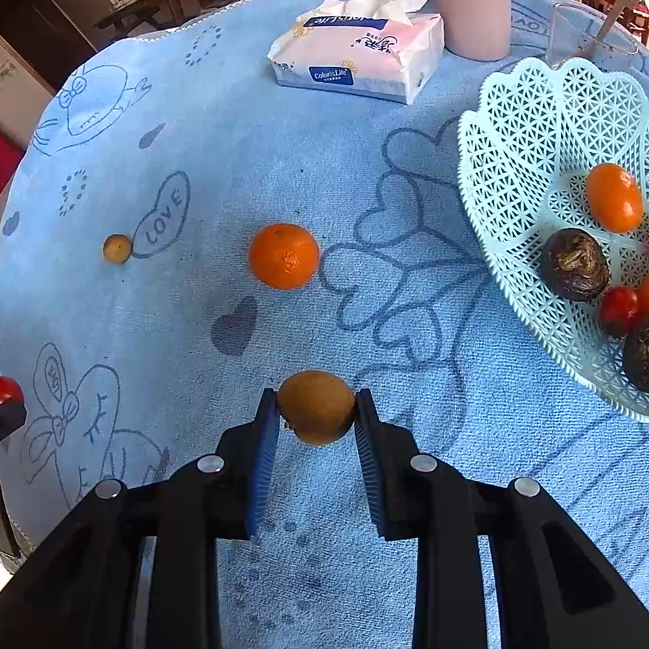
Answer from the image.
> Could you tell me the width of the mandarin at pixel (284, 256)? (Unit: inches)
1.5 inches
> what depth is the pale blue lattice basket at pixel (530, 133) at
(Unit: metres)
0.159 metres
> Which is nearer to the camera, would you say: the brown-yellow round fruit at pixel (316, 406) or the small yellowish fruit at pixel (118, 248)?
the brown-yellow round fruit
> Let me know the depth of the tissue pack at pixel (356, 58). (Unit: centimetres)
19.4 centimetres
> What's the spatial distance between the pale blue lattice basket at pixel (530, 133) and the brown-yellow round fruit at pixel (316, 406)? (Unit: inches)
7.9 inches
